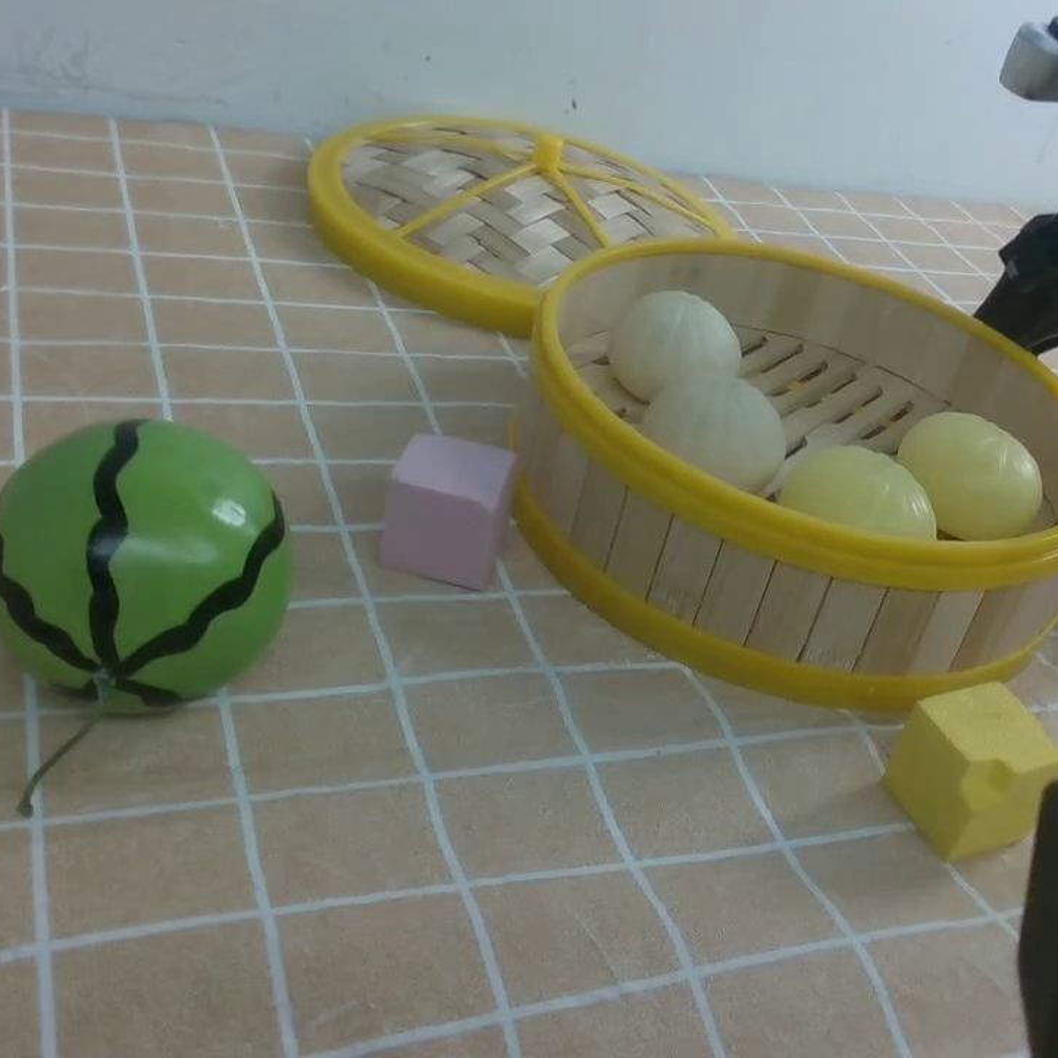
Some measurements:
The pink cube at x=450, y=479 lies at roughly 42.4cm from the camera.
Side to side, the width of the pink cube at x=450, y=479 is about 3.8cm.
